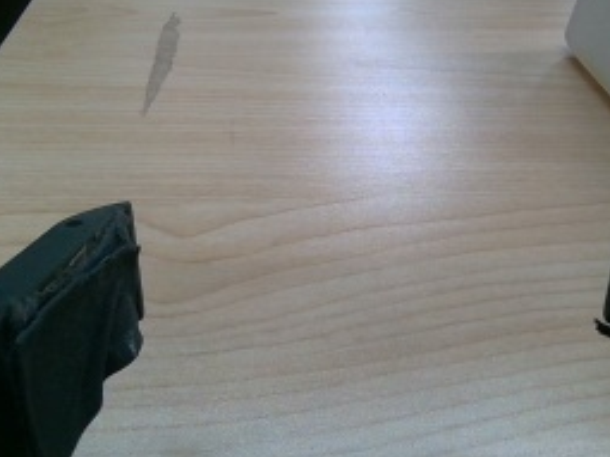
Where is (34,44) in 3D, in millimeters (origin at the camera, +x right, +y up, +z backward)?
(-127, 87, -245)

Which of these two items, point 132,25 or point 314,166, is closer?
point 314,166

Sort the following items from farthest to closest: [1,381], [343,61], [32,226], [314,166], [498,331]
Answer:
[343,61] > [314,166] > [32,226] > [498,331] > [1,381]

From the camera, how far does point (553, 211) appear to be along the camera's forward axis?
0.179 meters

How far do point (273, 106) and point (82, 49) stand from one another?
0.101 m

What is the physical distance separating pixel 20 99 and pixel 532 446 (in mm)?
219

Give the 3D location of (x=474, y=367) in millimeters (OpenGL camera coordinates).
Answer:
(45, -36, -136)

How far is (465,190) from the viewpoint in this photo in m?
0.185

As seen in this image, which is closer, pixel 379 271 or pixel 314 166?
pixel 379 271

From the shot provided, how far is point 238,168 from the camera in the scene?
188 mm

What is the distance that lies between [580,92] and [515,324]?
146 millimetres

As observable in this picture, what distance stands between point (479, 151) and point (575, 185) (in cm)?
3.7

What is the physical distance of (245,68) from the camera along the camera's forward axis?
238 millimetres

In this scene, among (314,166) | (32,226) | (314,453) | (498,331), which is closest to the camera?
(314,453)

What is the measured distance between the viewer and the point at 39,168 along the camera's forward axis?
18.4 cm

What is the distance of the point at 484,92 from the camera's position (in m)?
0.233

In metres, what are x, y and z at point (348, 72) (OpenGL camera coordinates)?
(0.020, 0.072, -0.238)

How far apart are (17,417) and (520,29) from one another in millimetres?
296

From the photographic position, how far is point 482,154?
7.90 inches

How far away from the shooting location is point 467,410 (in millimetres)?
128

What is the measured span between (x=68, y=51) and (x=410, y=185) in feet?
0.563

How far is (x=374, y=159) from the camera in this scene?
0.195 m

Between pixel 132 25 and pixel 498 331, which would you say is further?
pixel 132 25
